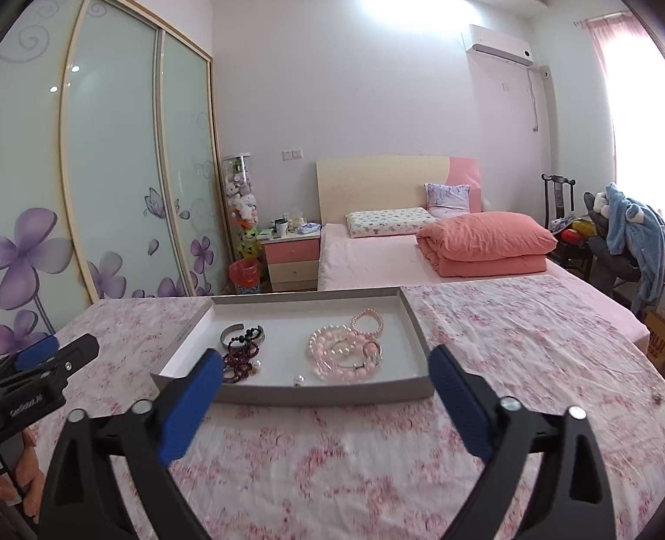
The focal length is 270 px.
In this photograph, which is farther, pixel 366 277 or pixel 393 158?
pixel 393 158

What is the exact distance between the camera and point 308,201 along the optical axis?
2.288m

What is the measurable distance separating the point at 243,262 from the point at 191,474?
2109mm

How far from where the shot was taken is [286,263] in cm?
211.1

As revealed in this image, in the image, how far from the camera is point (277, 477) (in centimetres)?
17.3

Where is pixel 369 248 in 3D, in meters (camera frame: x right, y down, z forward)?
(0.232, -0.134, 1.676)

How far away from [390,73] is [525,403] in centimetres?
252.6

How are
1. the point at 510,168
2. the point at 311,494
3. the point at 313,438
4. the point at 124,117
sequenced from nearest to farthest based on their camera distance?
1. the point at 311,494
2. the point at 313,438
3. the point at 124,117
4. the point at 510,168

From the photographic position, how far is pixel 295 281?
7.087 ft

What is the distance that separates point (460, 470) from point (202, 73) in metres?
2.711

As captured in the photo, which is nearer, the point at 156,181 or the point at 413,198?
the point at 156,181

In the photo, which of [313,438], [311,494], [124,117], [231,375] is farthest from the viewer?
[124,117]

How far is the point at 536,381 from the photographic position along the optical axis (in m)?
0.226

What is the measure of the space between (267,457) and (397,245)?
1.597 m

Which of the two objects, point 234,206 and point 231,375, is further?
point 234,206

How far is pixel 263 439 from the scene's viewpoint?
8.36 inches

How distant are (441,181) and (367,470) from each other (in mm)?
2361

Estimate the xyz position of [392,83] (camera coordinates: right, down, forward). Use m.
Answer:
(0.531, -1.635, 1.905)

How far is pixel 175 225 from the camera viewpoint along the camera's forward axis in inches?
58.40

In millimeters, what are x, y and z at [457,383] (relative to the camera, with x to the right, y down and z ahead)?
(42, 37, 76)

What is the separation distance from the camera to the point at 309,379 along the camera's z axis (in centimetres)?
28.9

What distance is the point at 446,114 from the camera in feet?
6.540

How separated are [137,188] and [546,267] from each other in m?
2.234
